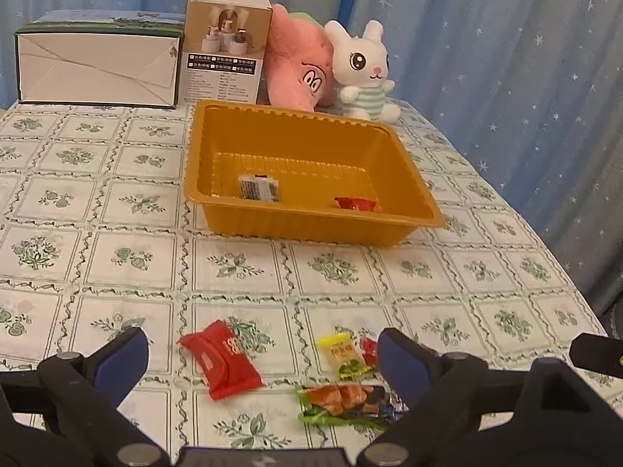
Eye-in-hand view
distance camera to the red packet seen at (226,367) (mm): 289
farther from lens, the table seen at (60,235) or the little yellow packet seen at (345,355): table
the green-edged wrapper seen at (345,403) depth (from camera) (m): 0.283
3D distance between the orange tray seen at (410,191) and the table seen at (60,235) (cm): 38.6
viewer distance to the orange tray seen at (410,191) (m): 0.470
